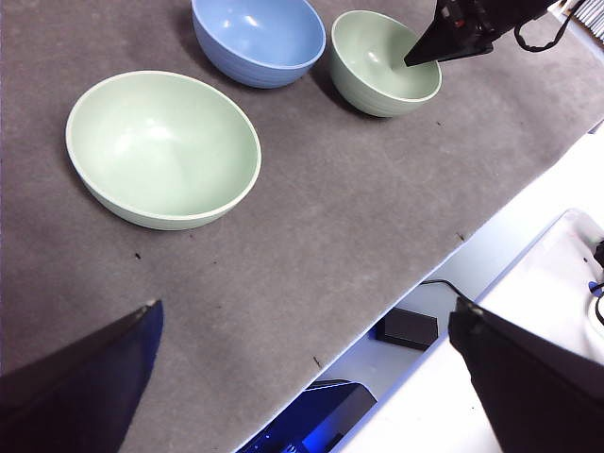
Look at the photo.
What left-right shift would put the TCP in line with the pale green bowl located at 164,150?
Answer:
Maybe 0.124m to the left.
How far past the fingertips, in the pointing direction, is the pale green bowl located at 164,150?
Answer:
0.255m along the approach axis.
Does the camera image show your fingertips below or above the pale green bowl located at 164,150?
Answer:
In the camera image, the fingertips are below the pale green bowl located at 164,150.
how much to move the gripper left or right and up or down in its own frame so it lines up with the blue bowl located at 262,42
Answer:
Move 0.053m to the left and 0.097m up.
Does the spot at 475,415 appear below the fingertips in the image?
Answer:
Yes.
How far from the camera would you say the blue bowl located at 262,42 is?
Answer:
Depth: 0.489m.
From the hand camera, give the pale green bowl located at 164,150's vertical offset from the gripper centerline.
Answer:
0.004m up.
